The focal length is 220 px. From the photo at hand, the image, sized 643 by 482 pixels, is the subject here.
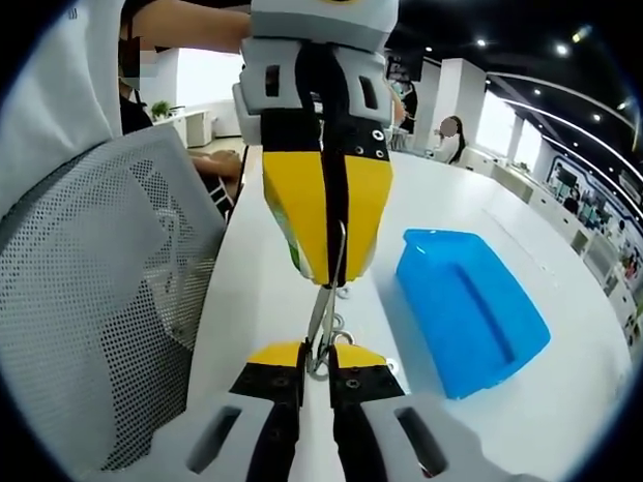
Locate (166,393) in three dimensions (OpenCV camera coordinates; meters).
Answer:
(-0.136, 0.133, 0.119)

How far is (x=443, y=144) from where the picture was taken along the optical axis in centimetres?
178.2

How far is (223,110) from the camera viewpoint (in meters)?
3.616

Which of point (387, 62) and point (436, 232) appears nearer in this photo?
point (436, 232)

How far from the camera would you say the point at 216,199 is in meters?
0.786

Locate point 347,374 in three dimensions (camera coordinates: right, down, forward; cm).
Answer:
(1.0, 5.3, 7.5)

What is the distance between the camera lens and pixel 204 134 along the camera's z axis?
337.1 cm

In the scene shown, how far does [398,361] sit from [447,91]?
485.3 centimetres

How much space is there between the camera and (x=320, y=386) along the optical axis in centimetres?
13.0

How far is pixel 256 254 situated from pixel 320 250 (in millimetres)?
177

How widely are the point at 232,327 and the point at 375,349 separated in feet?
0.387

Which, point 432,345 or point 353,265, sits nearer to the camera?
point 353,265

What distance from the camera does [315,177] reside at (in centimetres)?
7.2

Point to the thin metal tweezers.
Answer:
[327,302]

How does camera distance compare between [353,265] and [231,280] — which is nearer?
[353,265]

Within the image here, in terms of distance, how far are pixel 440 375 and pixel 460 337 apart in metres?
0.050

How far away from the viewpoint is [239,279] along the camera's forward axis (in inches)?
7.95

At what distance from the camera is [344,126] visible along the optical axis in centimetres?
8.0
